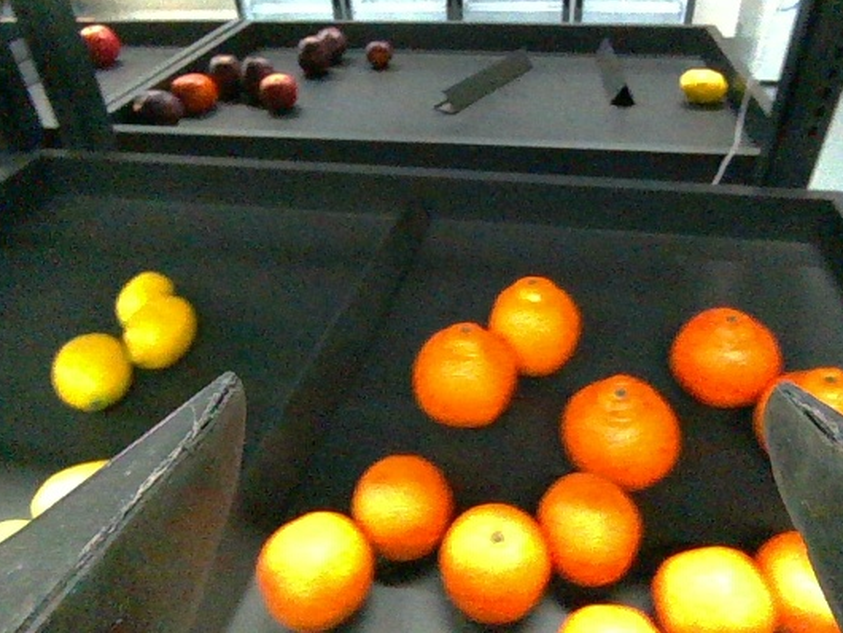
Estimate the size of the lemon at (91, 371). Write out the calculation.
Physical span: about 7.8 cm
Edges: (91, 334), (91, 411)
Apparent span = 411 - 334 = 77 px
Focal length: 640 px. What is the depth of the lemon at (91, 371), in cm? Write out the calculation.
Depth = focal length * physical span / apparent span = 640 * 7.8 / 77 = 64.8 cm
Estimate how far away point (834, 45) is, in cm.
75.1
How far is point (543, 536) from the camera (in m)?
0.451
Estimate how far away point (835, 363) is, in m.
0.656
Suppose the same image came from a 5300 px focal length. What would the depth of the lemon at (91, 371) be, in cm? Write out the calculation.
Depth = focal length * physical span / apparent span = 5300 * 7.8 / 77 = 536.9 cm
